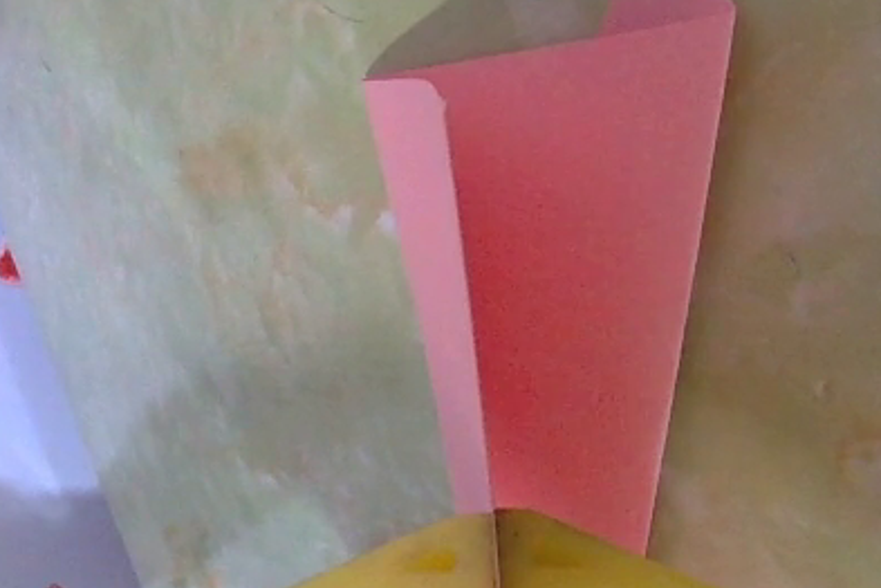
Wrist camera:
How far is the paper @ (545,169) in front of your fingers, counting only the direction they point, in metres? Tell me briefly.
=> Around 0.012 metres to go.
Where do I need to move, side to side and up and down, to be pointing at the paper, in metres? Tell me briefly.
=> 0.005 metres right and 0.040 metres up, roughly.
